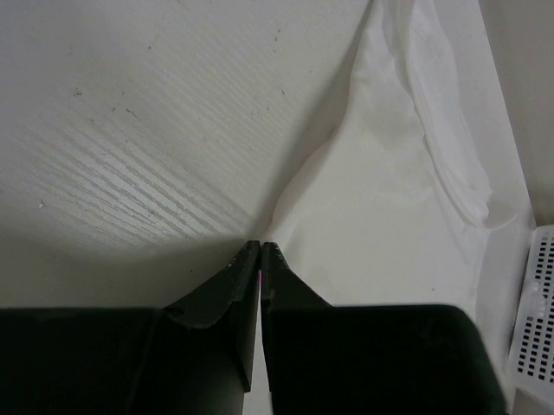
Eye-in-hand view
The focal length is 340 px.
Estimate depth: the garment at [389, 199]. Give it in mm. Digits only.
236
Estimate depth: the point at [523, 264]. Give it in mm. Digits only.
586
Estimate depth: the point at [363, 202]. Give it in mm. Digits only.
213
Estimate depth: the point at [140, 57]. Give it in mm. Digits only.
114
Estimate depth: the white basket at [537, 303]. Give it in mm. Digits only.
548
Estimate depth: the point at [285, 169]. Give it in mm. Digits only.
165
